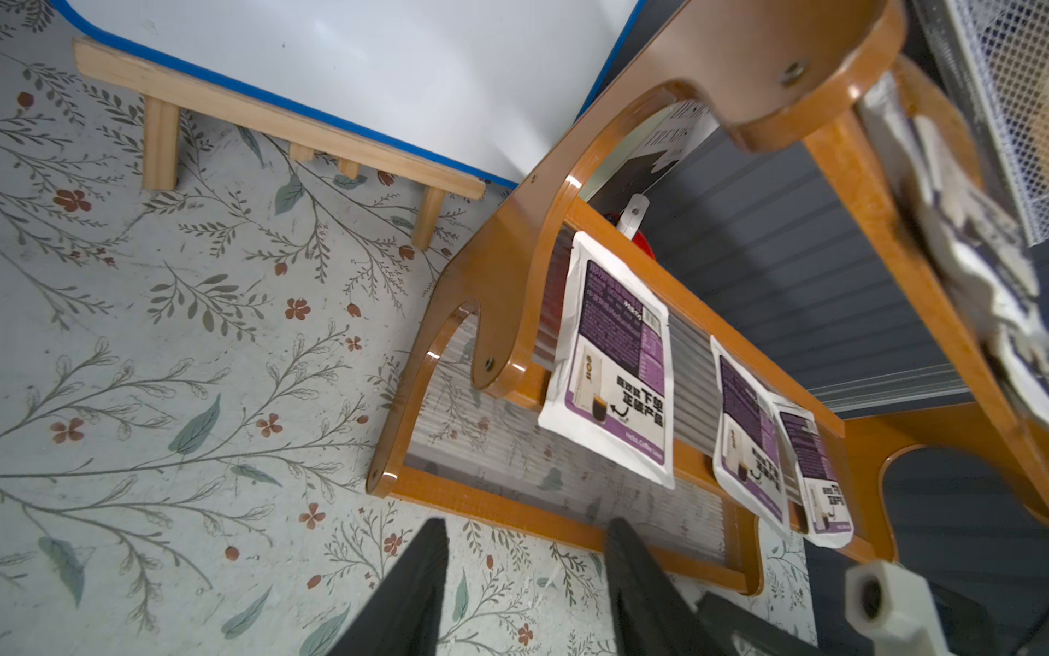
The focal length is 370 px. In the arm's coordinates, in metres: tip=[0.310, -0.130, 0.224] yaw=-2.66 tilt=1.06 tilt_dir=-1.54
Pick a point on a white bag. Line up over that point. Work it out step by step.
White bag: pixel (610, 392)
Going straight down, the gripper lands at: (330, 520)
Offset right in the picture: about 0.091 m
Offset up in the picture: about 0.061 m
Picture right, in the arm's axes = (cos(yaw), sin(yaw)) = (cos(-2.66), sin(-2.66)) = (-0.886, -0.463)
Picture up, in the arm's axes = (-sin(yaw), cos(yaw)) = (0.463, -0.886)
Move = offset right * picture right + offset up * picture up = 0.091 * (-0.886, -0.463) + 0.061 * (0.463, -0.886) = (-0.052, -0.096) m
New position = tip + move = (0.310, -0.130) + (-0.052, -0.096) = (0.258, -0.226) m
Length of the move = sqrt((-0.052)^2 + (-0.096)^2) = 0.109 m
Lined up already (within 0.02 m)? 0.109 >= 0.02, so no
